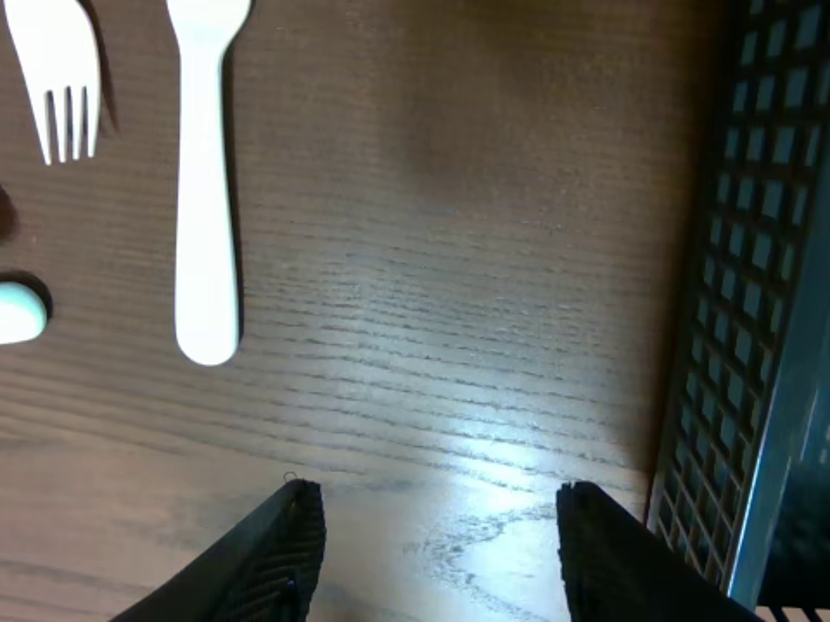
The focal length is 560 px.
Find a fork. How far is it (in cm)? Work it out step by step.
Pixel: (66, 83)
Opposite edges: (26, 84), (97, 65)
Size in pixels = sqrt((97 - 26)**2 + (84 - 65)**2) = 73 px
Actual size ~ 2.4 cm
Distance = focal length * actual size / size in pixels = 560 * 2.4 / 73 = 18.4 cm
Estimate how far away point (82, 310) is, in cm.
20.4
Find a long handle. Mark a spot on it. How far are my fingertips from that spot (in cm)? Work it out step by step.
Where the fingertips would meet: pixel (427, 511), depth ~ 9.5 cm
Long handle: pixel (208, 330), depth ~ 19.9 cm
Forward = object depth - fingertip depth = 19.9 - 9.5 = 10.4 cm
Right of the fingertips ~ -7.9 cm
Down from the fingertips ~ -2.7 cm
Distance = sqrt(forward**2 + right**2 + down**2) = sqrt(10.4**2 + (-7.9)**2 + (-2.7)**2) = 13.3 cm
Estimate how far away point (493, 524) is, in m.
0.23
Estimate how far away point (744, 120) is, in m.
0.15
